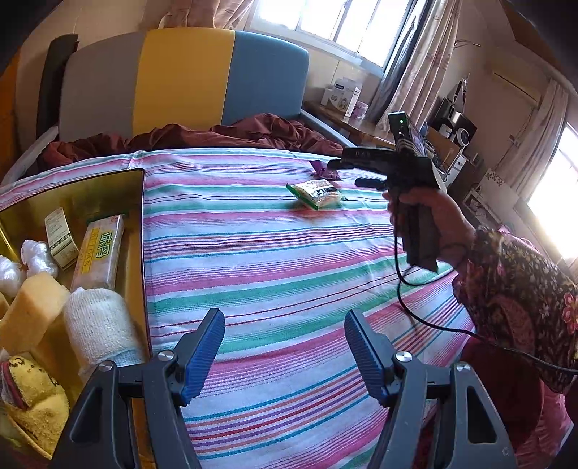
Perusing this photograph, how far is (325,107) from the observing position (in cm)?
112.1

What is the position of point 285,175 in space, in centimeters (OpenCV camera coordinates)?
(0.3, -14.0, 38.8)

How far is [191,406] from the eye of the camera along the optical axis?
11.7 cm

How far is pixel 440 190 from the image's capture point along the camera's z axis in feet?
0.65

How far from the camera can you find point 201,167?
0.33 metres

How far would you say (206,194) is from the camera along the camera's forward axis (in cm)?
28.7

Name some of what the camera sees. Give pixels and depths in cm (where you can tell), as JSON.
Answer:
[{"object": "gold box", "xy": [108, 184], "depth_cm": 18.9}, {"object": "small purple packet", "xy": [324, 172]}, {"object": "rolled white cloth", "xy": [98, 325]}, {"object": "long wrapped bar", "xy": [99, 253], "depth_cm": 15.2}, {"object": "sponge", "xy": [29, 310]}, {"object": "maroon blanket", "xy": [224, 134]}]

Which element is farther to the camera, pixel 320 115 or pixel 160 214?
pixel 320 115

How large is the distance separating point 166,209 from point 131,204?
47 millimetres

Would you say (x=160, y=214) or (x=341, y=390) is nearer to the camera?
(x=341, y=390)

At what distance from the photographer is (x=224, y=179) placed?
0.33 metres

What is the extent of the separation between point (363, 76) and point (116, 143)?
5.211 ft

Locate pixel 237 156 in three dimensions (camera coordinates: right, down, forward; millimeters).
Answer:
(-90, -184, 393)

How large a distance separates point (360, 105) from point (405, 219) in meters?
1.31

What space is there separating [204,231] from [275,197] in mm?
133

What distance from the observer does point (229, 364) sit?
0.15 meters

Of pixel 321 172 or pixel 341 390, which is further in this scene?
pixel 321 172

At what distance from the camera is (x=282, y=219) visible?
29.6cm
